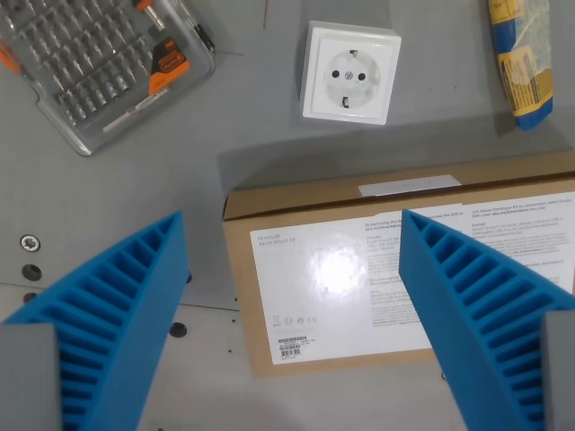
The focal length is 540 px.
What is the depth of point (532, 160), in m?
0.441
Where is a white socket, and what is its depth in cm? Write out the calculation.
Location: (350, 66)
Edges: (304, 68), (394, 78)
Apparent size = sqrt((394 - 304)**2 + (78 - 68)**2) = 91 px
True size ~ 6.3 cm
Depth = focal length * true size / apparent size = 540 * 6.3 / 91 = 37.4 cm
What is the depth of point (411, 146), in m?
0.452
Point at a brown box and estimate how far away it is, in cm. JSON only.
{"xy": [544, 174], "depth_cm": 40.0}
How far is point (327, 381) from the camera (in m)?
0.558
